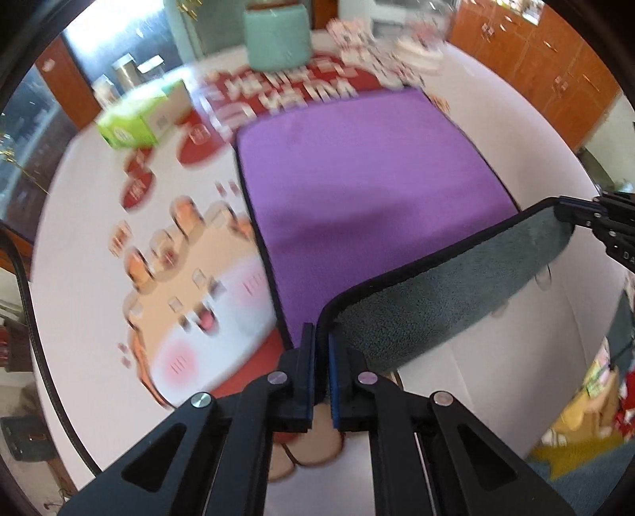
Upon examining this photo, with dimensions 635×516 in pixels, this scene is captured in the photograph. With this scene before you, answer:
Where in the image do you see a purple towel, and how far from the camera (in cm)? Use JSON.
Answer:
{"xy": [368, 186], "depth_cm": 21.8}

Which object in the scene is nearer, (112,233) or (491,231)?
(491,231)

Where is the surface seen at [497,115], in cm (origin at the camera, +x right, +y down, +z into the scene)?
(33.3, -28.2, 28.6)

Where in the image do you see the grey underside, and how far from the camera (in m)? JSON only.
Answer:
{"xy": [448, 293], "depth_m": 0.156}

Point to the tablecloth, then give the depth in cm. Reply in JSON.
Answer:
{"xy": [190, 293], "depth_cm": 19.2}

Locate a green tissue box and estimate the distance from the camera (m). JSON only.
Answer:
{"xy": [139, 115], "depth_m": 0.204}

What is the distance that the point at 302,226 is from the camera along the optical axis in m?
0.20

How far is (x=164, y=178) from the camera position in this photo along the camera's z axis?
237 millimetres

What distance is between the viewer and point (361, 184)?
0.22 meters

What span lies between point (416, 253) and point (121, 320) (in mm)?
288

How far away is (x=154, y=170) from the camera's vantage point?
0.24 m

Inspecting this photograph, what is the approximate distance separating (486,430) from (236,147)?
1.001 feet

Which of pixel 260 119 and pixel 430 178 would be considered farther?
pixel 260 119

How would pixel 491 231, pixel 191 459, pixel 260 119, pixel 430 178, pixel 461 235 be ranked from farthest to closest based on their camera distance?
pixel 260 119, pixel 430 178, pixel 461 235, pixel 491 231, pixel 191 459

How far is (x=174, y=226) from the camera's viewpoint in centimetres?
21.4

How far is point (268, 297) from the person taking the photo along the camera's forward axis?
190mm

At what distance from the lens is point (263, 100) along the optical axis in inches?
11.00

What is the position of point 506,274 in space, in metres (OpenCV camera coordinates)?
(0.171, 0.005, 0.170)

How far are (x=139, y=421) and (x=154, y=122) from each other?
354 mm

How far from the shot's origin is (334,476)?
14.2 cm

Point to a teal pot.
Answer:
[277,33]

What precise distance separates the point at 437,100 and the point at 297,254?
1.122 feet
